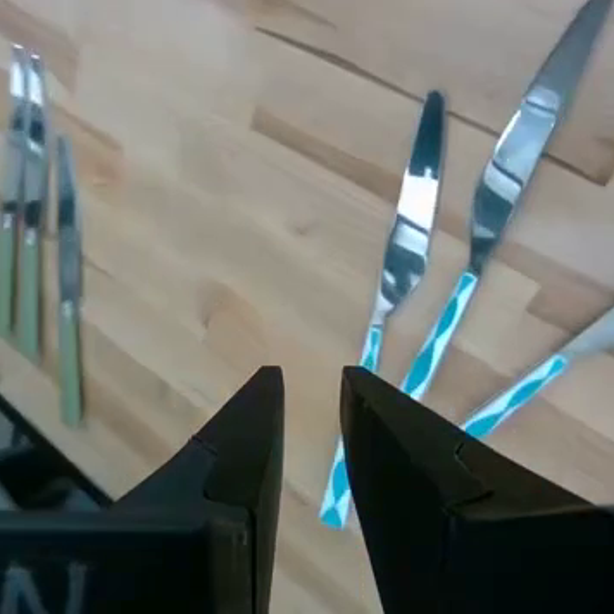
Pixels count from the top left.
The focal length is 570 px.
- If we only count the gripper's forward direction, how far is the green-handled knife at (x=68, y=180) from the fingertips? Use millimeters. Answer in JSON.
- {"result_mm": 276}
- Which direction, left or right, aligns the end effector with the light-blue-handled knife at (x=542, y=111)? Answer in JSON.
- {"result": "right"}
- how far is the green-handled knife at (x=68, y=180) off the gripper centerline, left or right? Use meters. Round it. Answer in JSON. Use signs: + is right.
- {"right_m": -0.14}
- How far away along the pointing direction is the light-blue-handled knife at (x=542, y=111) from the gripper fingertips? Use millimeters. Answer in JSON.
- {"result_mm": 128}
